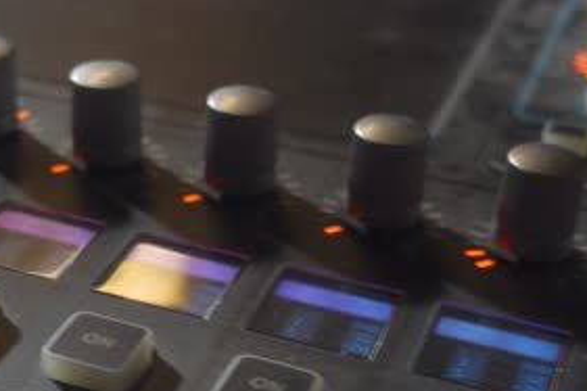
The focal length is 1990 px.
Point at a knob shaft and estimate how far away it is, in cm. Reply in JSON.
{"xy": [539, 203], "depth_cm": 25.1}
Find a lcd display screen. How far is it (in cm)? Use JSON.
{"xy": [326, 314], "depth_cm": 24.7}
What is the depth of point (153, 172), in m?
0.279
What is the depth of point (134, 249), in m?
0.260
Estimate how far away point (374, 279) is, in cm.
25.4
